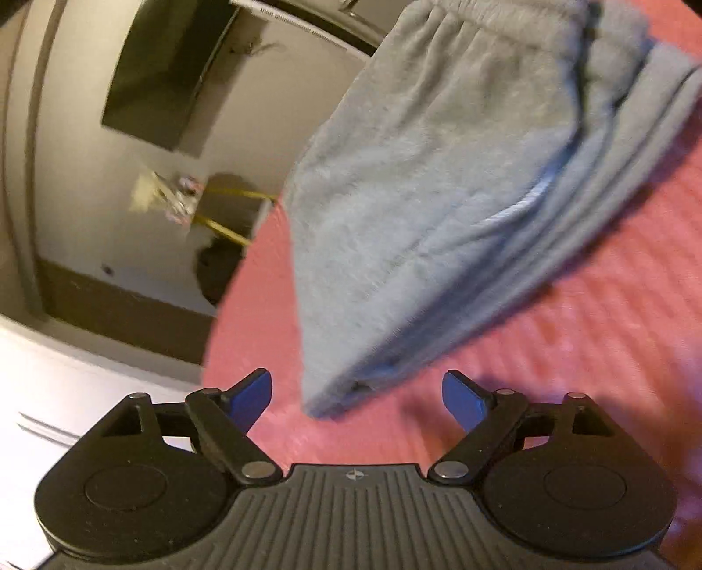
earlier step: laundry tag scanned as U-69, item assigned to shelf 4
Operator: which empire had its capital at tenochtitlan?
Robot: the aztec empire
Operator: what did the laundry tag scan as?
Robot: U-69
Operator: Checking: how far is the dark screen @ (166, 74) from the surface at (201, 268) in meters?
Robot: about 1.24 m
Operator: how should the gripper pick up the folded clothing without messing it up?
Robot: pinch all the layers and lift slowly
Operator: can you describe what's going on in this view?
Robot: a black gripper with blue fingertips is facing a folded grey garment with a gathered waistband, lying on a pinkish-red cloth surface. behind it the room looks tilted, with a dark screen on a pale wall and something with gold-coloured legs below it.
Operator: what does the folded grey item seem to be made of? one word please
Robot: fabric
